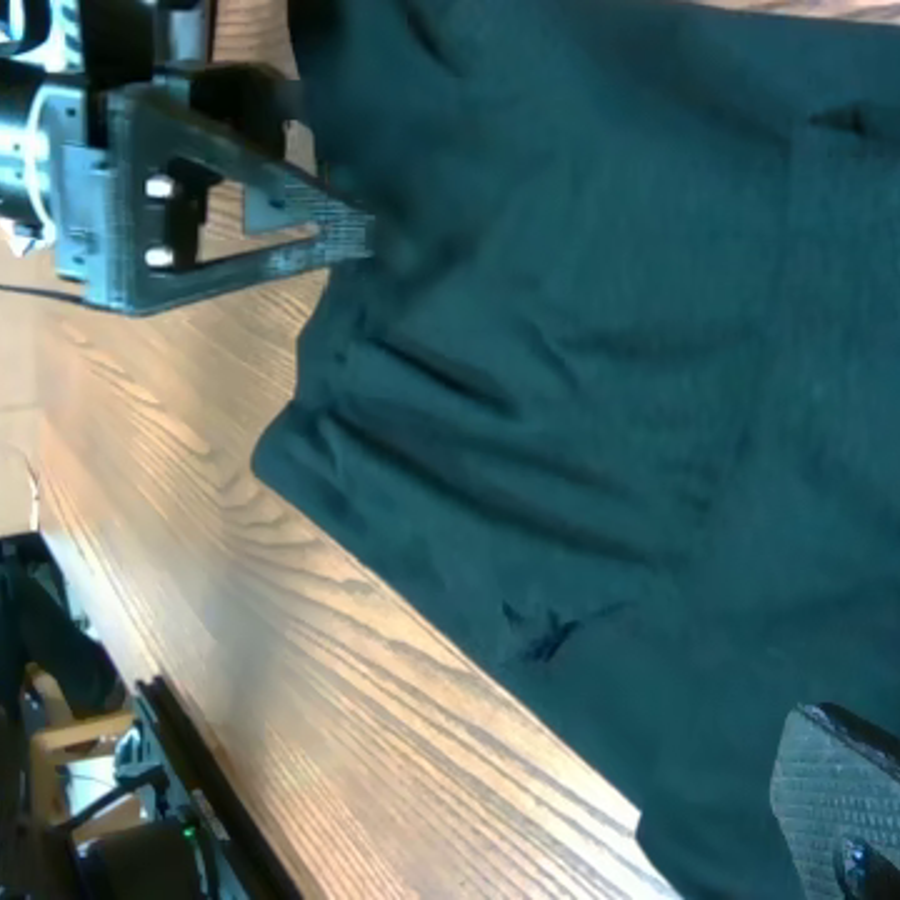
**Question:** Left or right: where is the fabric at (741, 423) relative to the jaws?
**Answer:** right

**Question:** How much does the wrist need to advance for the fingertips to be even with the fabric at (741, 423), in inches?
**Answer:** 4.6

